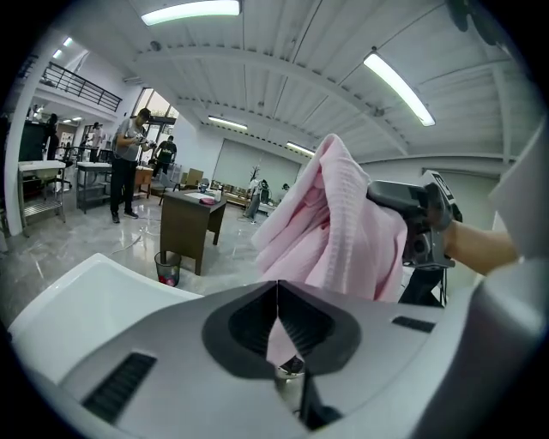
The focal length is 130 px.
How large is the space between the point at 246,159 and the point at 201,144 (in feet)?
5.858

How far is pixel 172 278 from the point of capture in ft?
3.003

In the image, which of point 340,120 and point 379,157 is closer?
point 340,120

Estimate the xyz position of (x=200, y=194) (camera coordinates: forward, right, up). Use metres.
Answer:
(1.413, -0.895, 0.281)

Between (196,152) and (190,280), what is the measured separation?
4.640m

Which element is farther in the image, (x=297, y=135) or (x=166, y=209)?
(x=297, y=135)

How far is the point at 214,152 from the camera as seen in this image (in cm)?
410.0

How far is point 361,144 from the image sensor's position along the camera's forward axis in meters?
2.610

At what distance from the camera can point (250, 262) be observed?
68.88 inches

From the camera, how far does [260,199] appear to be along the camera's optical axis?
146.40 inches

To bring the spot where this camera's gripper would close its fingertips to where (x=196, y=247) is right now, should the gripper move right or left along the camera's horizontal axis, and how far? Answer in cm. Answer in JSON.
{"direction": "left", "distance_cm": 75.0}

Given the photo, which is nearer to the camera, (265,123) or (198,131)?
(265,123)

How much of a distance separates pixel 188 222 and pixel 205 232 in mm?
182

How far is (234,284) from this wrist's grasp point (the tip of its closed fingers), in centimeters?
139.4

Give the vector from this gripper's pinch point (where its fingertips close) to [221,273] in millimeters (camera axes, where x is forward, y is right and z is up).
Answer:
(1242, -617, -584)

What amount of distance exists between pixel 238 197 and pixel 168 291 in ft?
14.329

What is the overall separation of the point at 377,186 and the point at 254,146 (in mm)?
4929

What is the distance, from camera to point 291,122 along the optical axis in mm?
2845

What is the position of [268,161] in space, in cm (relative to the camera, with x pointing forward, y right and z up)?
(451.5, -22.2, 205.9)

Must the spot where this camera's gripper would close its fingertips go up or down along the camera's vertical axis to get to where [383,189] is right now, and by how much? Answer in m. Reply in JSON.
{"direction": "up", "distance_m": 0.088}

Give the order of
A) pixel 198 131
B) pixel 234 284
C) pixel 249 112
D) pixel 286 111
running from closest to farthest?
pixel 234 284, pixel 286 111, pixel 249 112, pixel 198 131

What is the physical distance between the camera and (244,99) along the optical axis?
2.272m

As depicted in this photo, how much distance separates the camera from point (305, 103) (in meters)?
1.976

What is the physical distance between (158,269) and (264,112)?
3672 millimetres

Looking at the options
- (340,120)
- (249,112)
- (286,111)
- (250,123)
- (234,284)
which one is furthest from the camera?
(250,123)

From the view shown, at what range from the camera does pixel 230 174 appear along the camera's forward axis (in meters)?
4.448

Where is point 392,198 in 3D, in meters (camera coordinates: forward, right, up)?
(0.124, 0.143, 0.023)
